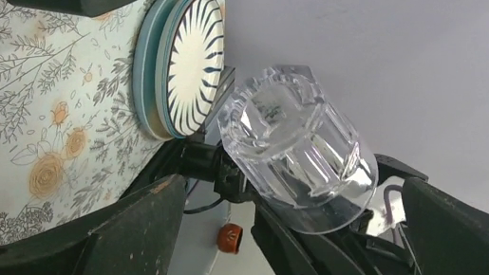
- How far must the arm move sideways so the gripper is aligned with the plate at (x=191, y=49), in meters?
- 0.15 m to the left
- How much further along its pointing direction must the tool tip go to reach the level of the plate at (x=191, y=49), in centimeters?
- Approx. 34 cm
